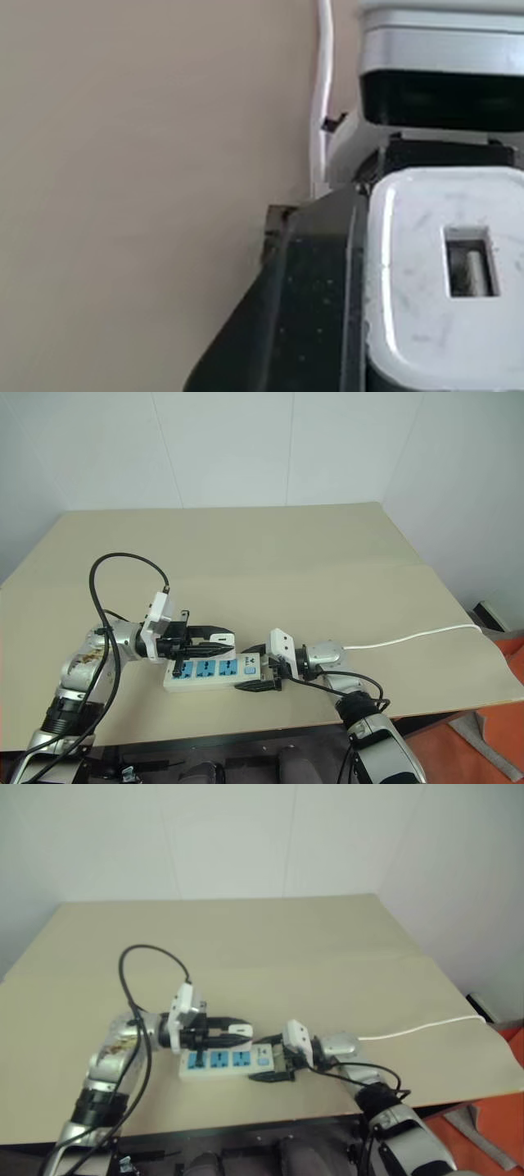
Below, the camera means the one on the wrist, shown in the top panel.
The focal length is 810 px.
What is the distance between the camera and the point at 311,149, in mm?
around 318 mm

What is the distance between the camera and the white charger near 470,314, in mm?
around 75 mm

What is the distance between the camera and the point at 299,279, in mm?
around 78 mm

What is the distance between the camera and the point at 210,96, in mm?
around 354 mm

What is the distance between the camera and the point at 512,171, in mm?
around 91 mm

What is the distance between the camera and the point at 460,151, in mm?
around 195 mm

